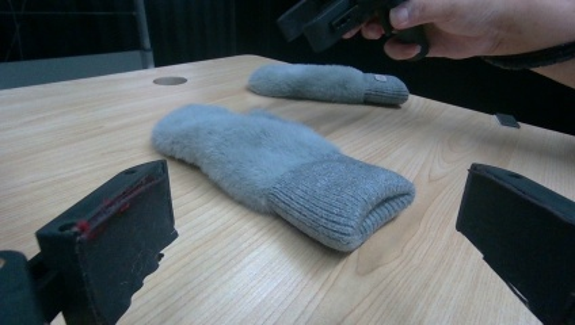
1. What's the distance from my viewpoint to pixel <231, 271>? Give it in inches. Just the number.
6.2
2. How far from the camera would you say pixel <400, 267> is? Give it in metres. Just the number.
0.166
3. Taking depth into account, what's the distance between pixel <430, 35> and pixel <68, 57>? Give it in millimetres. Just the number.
1394
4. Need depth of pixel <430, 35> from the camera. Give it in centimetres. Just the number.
28.8
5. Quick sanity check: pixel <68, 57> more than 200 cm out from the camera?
no
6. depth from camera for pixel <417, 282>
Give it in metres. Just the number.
0.158
